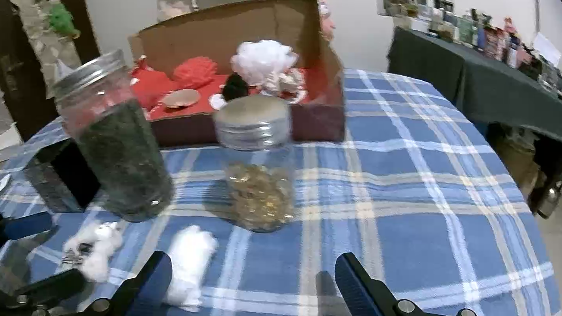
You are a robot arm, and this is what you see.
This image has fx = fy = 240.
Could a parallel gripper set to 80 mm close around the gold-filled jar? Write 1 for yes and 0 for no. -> 1
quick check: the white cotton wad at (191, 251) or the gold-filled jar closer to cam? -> gold-filled jar
